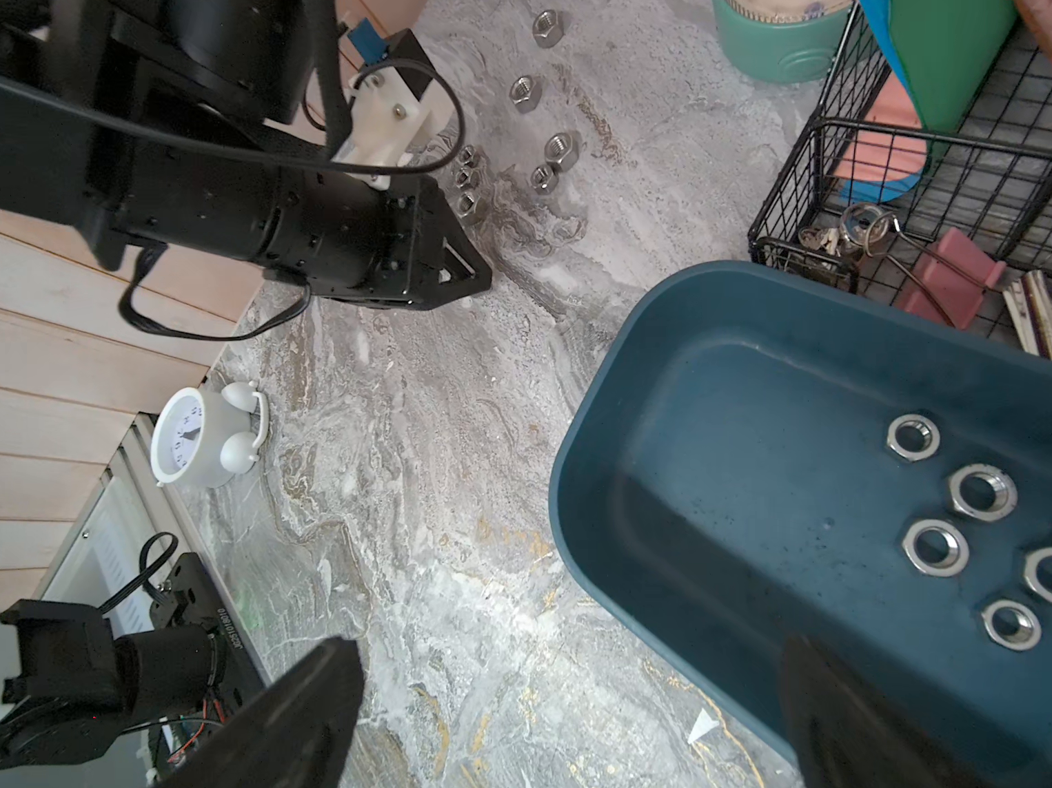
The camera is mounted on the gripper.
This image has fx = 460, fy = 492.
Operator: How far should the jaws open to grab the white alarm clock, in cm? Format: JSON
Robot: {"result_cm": 11.5}
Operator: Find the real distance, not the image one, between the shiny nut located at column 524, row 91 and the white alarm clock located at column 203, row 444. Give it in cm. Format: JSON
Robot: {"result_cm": 40.9}
